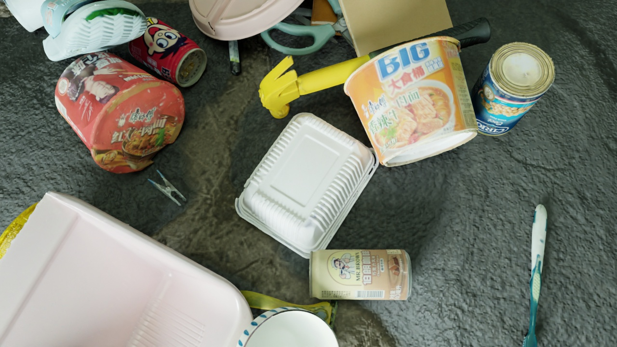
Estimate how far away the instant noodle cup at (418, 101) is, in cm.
54.4
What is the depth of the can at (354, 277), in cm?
52.3
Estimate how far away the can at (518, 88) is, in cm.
55.6
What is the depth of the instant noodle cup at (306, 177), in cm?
56.6
